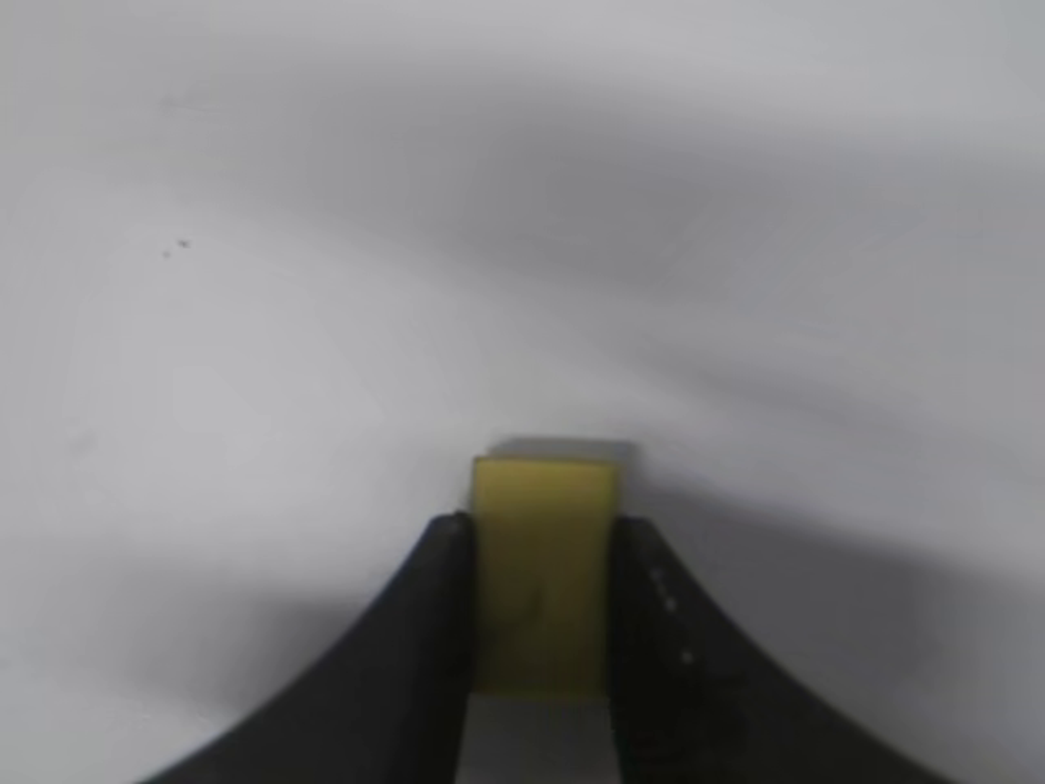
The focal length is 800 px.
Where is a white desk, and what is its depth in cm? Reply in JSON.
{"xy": [327, 247], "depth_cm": 13.1}
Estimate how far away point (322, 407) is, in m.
0.131
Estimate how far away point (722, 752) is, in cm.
6.5
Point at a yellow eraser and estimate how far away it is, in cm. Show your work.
Pixel: (549, 564)
Endpoints: (543, 459), (543, 698)
Apparent size = 698 - 459 = 239 px
Physical size ~ 3.3 cm
Distance = focal length * physical size / apparent size = 800 * 3.3 / 239 = 11.0 cm
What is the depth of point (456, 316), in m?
0.130
